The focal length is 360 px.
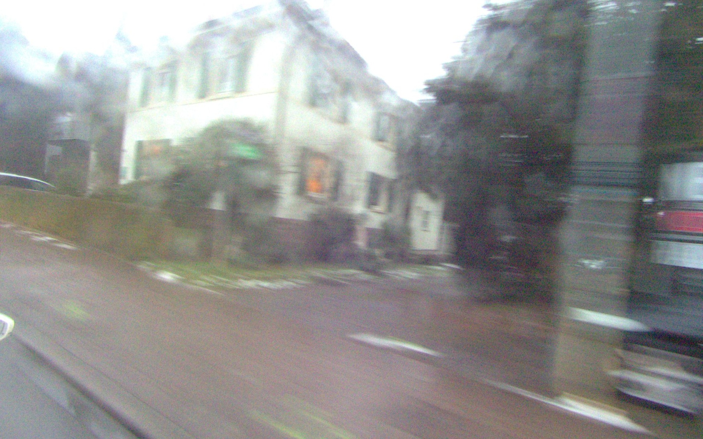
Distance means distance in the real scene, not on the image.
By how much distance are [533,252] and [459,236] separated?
5.81ft

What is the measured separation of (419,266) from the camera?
51.2 ft

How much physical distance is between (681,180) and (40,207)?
14.1 meters

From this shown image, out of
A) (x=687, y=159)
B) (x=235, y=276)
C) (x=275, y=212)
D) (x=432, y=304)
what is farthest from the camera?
(x=275, y=212)

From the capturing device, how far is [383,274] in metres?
11.3

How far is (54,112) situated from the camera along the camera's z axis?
707 inches

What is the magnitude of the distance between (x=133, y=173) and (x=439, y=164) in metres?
13.9

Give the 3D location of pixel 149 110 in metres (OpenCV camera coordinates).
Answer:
(-8.23, -4.63, 14.64)

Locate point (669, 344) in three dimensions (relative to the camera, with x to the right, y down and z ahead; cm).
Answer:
(284, 100, 325)

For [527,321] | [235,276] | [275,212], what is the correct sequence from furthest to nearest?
[275,212] > [235,276] > [527,321]

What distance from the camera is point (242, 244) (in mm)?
9004

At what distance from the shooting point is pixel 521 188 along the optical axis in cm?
560

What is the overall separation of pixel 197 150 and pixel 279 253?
342 centimetres

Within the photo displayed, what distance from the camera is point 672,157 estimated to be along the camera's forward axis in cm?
538

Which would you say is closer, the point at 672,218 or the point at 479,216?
the point at 672,218

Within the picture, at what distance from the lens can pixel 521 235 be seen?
637cm

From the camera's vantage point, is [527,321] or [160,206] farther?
[160,206]

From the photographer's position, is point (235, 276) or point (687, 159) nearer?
point (687, 159)

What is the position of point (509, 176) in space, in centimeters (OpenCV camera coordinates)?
(249, -81, 576)

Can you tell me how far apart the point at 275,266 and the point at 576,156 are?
267 inches

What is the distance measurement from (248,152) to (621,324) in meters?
6.44

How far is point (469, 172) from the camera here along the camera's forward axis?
6.14 meters

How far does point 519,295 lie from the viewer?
6.96 meters
